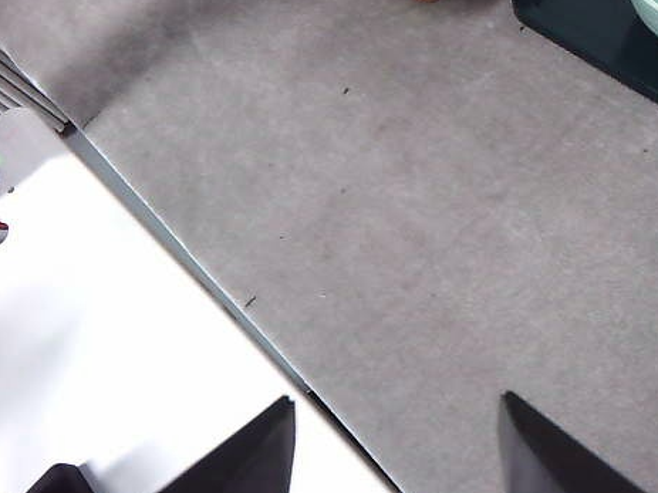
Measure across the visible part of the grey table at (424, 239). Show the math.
Actual size ≈ 25.4 cm
Endpoints: (288, 363), (605, 75)
Size in the image = √((605 - 288)² + (363 - 75)²) = 428 px
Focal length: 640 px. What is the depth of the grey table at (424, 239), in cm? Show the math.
Distance from the camera = focal length × actual size / size in the image = 640 × 25.4 / 428 = 38.0 cm
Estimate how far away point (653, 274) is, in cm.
33.3
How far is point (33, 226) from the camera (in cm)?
47.4
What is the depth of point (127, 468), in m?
0.378
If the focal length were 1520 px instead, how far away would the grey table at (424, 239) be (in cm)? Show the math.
Distance from the camera = focal length × actual size / size in the image = 1520 × 25.4 / 428 = 90.2 cm
